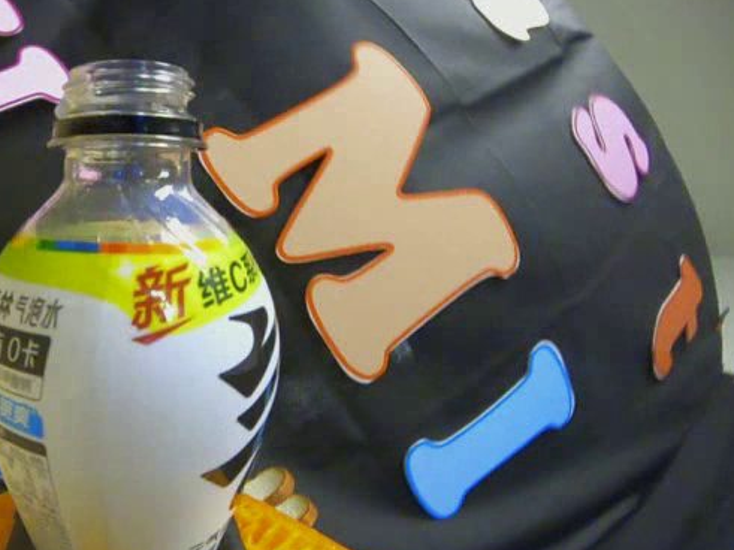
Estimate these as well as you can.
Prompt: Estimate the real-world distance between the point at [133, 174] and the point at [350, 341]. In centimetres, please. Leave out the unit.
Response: 59.5

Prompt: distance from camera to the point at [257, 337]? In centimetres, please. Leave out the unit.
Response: 8.6

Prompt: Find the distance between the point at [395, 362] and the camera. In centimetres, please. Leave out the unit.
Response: 68.9

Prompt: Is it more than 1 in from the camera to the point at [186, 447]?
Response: Yes

